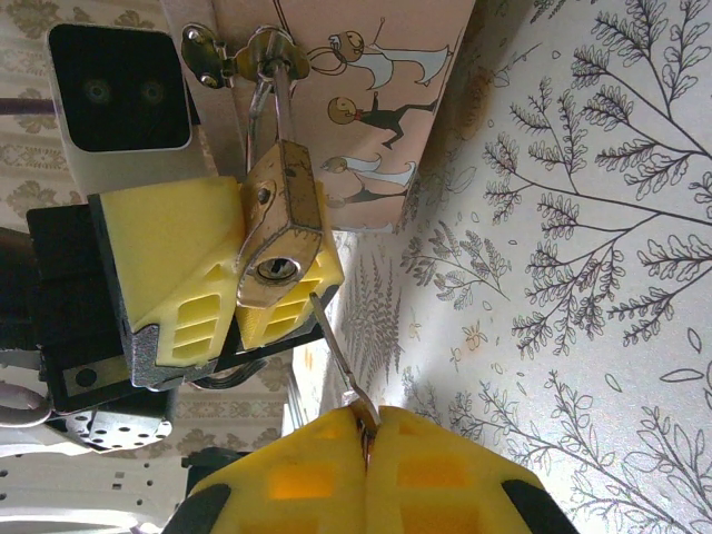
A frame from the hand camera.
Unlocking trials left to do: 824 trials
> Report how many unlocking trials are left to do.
824 trials
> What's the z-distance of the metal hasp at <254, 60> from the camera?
Around 12.5 centimeters.
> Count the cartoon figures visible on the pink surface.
There are three cartoon figures.
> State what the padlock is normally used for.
Keeping something locked shut
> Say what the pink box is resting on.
The pink box is on a pale surface printed with leafy branches.
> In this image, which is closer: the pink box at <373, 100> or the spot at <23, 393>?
Pretty sure it's the pink box at <373, 100>.
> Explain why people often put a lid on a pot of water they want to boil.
A lid traps heat, so the water boils faster.
